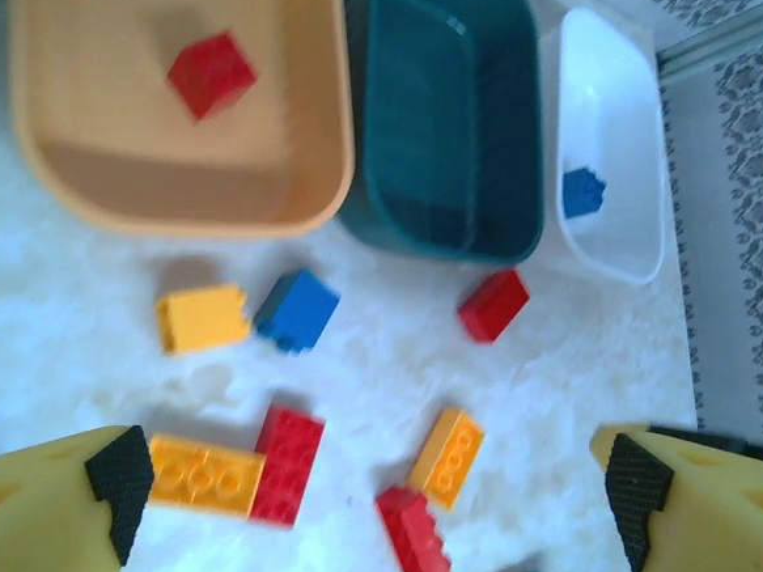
Turned upside down, would this picture show the blue block at column 295, row 314 on the gripper's left?
no
Which direction, left or right, do you sweep the yellow brick at column 452, row 446 to get it closer to the gripper, as the camera sees it?
left
Suppose the yellow brick at column 452, row 446 is to be moved into the blue block at column 295, row 314's column of the photo. Is the needed shift toward the left?
yes
